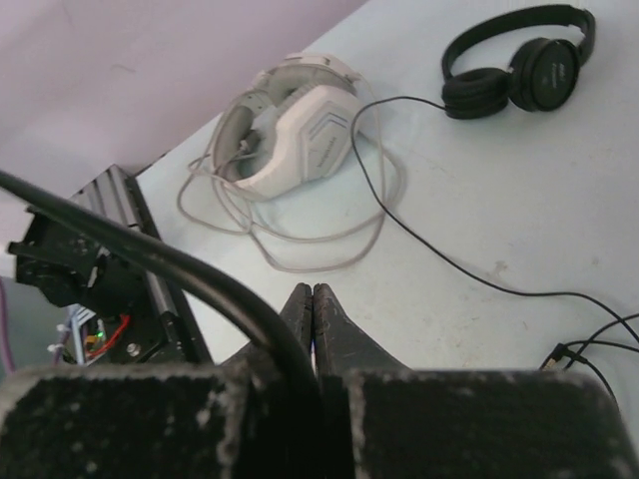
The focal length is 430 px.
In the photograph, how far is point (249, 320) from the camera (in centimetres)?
7.3

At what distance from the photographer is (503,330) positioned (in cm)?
34.3

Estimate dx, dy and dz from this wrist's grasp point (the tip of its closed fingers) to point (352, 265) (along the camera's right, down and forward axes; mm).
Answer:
(36, 9, 284)

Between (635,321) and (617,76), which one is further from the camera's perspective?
(617,76)

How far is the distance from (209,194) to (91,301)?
0.205m

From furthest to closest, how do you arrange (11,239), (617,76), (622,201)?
(617,76) > (11,239) > (622,201)

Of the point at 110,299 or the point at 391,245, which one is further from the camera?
the point at 110,299

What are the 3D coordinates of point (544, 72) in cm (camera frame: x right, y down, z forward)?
(21.5, -16.0, 41.0)

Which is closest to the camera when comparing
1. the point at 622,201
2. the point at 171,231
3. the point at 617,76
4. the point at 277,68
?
the point at 622,201

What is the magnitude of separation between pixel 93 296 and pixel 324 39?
1.697 feet

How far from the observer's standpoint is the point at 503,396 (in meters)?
0.033

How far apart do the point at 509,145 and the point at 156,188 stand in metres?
0.491

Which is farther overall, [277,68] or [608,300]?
[277,68]

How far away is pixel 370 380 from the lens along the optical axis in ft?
0.112

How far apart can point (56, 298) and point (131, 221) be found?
0.668 ft

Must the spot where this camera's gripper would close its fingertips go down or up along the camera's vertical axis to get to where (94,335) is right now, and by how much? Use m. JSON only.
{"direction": "down", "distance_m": 0.101}

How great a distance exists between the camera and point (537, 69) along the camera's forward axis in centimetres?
40.6

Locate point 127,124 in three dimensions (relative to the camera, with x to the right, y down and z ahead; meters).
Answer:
(-0.322, -0.193, 0.713)

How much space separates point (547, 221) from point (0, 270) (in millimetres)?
507

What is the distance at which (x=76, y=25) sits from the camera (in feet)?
1.958

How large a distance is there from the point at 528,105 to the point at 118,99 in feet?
1.953

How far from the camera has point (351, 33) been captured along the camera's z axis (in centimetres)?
67.3

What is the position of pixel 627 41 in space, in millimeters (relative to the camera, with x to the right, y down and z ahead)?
(324, -209, 452)

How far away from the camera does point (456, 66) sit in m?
0.535

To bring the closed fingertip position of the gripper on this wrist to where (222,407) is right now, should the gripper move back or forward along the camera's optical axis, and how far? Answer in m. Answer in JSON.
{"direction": "back", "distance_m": 0.117}

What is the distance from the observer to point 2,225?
389 millimetres

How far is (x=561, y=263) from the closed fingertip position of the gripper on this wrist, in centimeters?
28.8
